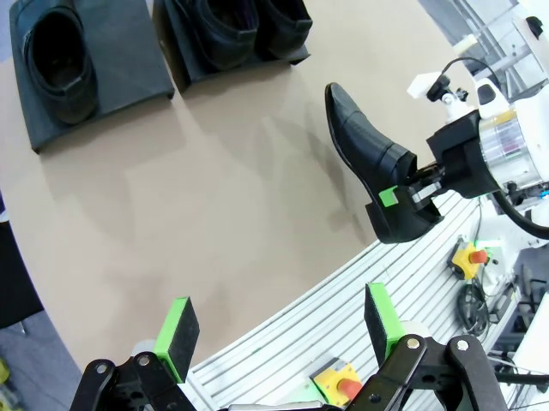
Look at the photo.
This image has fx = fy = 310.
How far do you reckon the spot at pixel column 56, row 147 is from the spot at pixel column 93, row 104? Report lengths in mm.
121 millimeters
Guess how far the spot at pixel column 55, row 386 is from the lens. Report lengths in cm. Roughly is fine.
94 centimeters
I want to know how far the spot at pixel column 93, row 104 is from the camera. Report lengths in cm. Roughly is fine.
32 centimeters
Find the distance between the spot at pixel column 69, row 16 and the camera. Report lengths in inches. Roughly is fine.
9 inches
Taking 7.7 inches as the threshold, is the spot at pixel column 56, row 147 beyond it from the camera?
yes
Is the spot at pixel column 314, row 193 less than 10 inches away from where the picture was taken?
no
